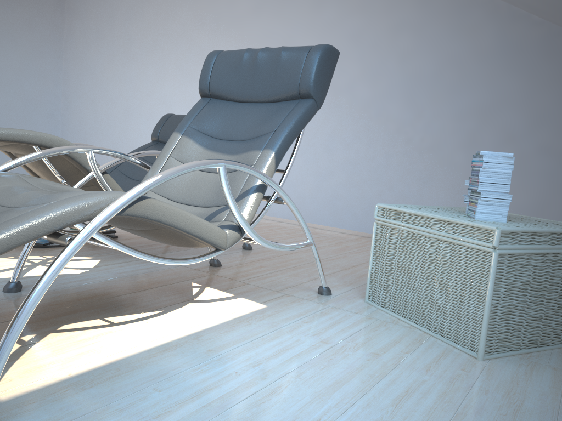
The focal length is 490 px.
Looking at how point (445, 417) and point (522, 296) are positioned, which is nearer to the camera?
point (445, 417)

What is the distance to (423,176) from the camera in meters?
4.40

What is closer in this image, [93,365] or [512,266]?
[93,365]

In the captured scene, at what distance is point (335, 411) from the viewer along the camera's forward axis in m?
1.37

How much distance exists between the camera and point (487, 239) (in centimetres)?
184

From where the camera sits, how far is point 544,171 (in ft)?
12.7

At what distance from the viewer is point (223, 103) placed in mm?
2541

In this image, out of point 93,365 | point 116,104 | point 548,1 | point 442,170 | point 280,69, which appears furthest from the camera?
point 116,104

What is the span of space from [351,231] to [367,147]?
2.74 ft

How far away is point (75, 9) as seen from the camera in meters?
7.09

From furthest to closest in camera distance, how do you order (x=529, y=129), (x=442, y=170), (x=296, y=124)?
(x=442, y=170) → (x=529, y=129) → (x=296, y=124)

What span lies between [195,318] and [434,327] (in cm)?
101

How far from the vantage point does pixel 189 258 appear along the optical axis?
1750 mm

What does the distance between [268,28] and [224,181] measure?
13.0ft

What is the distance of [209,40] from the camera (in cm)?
571

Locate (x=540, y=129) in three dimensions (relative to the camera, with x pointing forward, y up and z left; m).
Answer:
(3.87, 0.65, -2.07)

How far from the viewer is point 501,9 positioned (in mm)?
3993

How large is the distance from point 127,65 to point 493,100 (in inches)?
184

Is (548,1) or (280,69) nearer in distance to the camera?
(280,69)

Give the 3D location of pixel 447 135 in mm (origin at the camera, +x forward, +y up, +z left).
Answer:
(4271, 662, -1462)

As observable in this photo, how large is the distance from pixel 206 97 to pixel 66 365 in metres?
1.57

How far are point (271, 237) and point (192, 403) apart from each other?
2.91m

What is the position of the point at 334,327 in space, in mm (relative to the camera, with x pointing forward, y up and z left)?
(2066, -497, -227)
